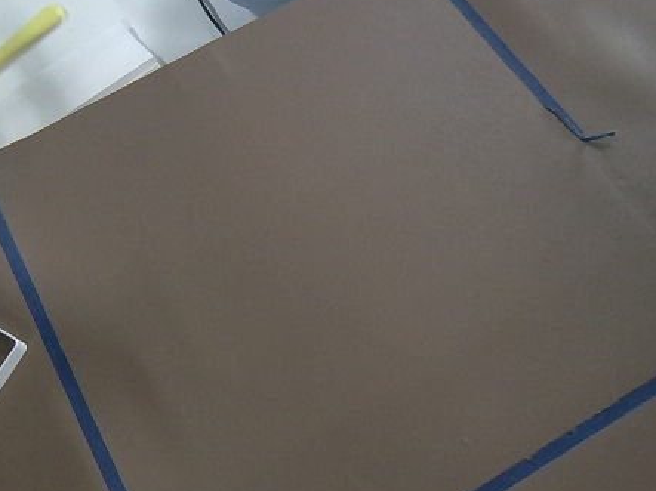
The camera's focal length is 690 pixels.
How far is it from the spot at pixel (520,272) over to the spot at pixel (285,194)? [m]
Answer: 0.174
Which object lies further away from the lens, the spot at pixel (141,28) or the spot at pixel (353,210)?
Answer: spot at pixel (141,28)
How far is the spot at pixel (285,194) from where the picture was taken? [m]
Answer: 0.503
